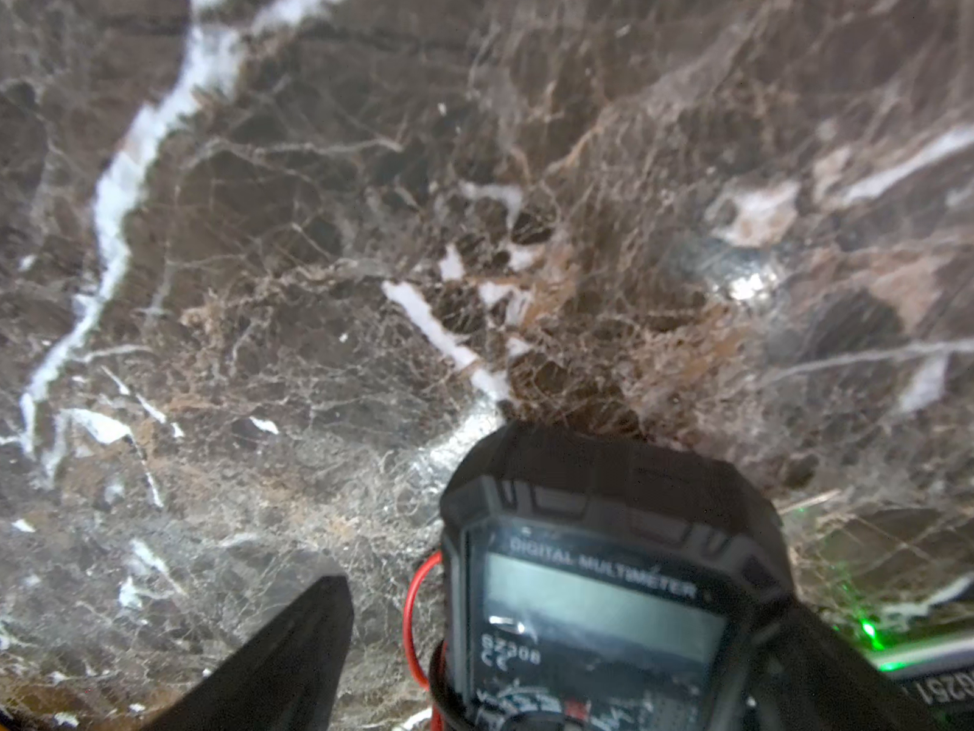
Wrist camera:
I'm aiming for the small black digital multimeter at (599, 607): left or right from here? Format: JSON
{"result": "right"}
